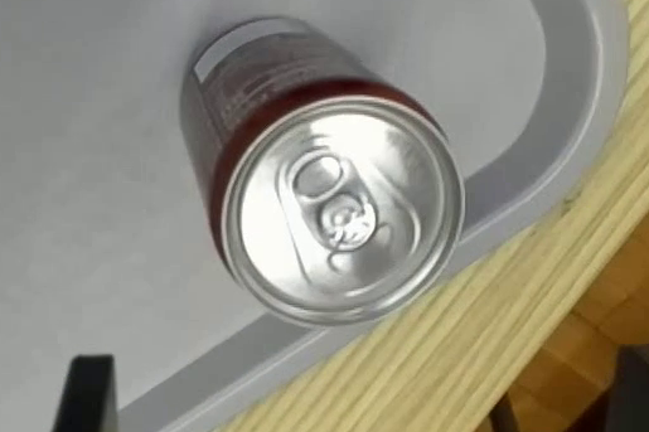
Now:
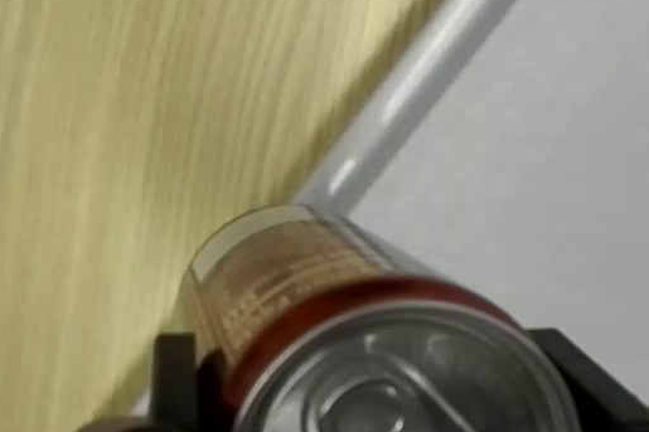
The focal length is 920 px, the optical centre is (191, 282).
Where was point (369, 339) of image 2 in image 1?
moved
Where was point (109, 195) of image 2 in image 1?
out of view
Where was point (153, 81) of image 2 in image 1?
out of view
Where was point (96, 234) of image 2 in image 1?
out of view
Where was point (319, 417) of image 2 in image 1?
moved
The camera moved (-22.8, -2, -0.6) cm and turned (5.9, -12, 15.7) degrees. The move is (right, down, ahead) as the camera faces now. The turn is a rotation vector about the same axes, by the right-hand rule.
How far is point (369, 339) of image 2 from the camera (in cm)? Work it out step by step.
In image 1: it moved, so can't triangulate
Estimated depth ≈ 14.1 cm
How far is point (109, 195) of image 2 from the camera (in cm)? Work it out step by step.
In image 1: out of view, so can't triangulate
Estimated depth ≈ 29.9 cm
